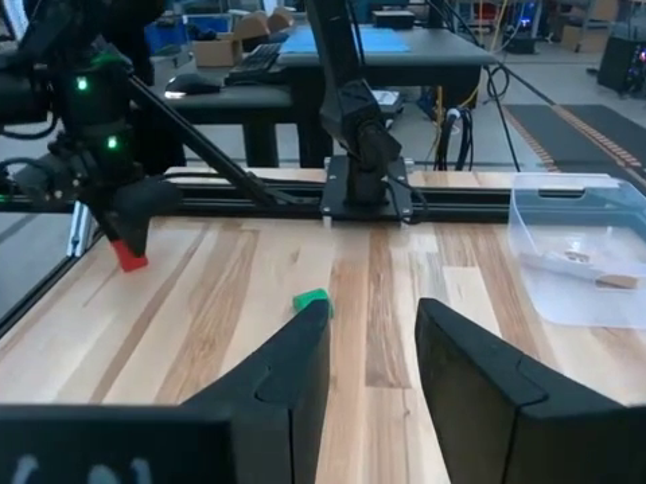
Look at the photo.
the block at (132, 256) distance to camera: 52 cm
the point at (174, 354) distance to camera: 41 cm
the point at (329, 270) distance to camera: 52 cm
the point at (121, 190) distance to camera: 45 cm
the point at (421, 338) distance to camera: 10 cm
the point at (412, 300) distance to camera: 47 cm
